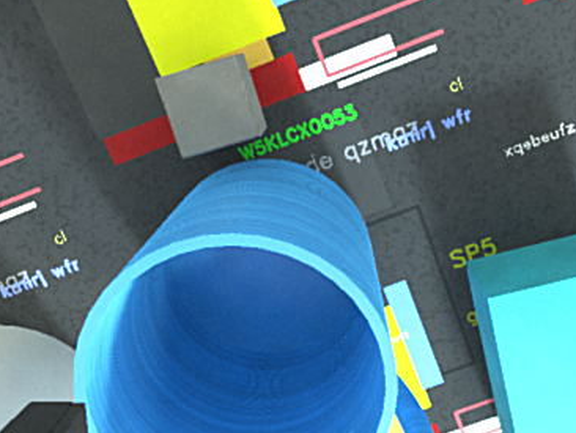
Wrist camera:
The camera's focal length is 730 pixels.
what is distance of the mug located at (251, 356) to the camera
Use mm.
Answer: Approximately 295 millimeters
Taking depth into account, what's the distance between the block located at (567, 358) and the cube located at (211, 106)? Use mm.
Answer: Approximately 152 millimeters
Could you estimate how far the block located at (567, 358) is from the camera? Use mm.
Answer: Approximately 252 millimeters
